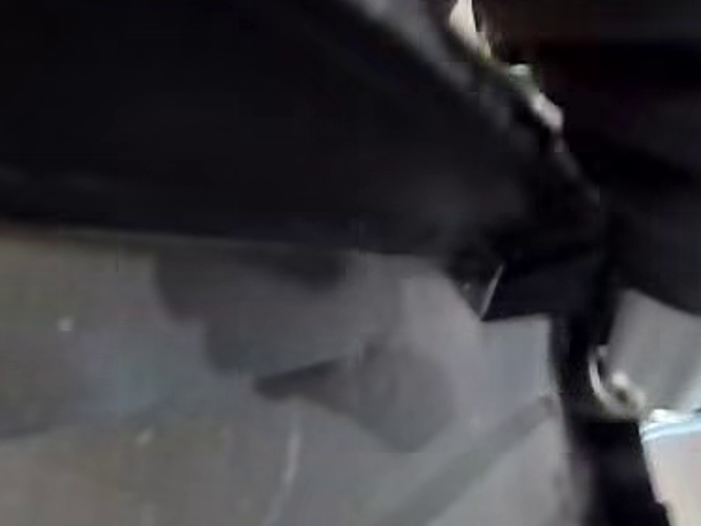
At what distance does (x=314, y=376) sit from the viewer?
2.54 inches

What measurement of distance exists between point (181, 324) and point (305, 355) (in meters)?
0.016

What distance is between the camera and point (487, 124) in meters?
0.060

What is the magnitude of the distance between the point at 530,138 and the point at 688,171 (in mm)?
33

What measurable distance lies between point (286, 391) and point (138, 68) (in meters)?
0.033

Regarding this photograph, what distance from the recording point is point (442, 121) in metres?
0.059

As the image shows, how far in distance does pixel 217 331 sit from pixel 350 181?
2.1 cm

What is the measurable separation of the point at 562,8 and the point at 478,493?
0.289 feet

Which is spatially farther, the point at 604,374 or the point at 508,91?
the point at 604,374

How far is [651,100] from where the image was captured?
0.214 feet

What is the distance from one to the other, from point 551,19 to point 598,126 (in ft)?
0.046

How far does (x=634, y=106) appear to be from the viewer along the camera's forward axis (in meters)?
0.067

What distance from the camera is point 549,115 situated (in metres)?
0.066

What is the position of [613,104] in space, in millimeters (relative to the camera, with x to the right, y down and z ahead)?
(31, -18, 67)

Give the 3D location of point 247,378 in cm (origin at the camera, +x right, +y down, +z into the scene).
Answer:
(-1.0, 1.2, 5.6)

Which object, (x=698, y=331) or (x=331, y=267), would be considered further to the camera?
(x=698, y=331)

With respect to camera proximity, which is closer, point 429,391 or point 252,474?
point 252,474

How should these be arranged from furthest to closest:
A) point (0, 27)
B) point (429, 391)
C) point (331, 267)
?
point (429, 391) → point (331, 267) → point (0, 27)

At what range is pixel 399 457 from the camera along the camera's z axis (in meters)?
0.079

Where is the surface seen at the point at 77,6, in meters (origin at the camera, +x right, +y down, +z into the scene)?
(-0.019, -0.018, 0.043)

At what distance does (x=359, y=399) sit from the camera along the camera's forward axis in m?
0.072

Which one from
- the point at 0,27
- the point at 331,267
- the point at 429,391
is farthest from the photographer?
the point at 429,391

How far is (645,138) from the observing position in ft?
0.235
